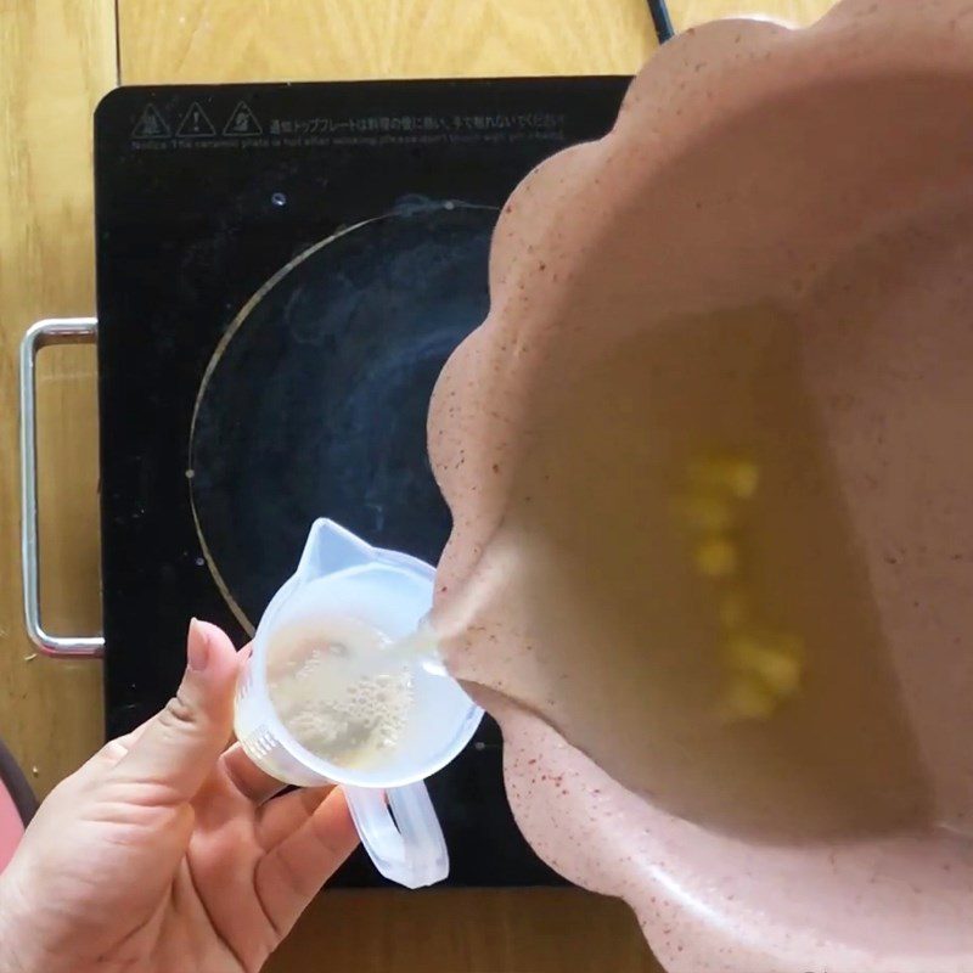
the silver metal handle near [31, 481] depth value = 0.584 m
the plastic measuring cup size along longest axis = 0.116 m
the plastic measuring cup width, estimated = 0.068 m
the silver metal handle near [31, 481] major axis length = 0.113 m
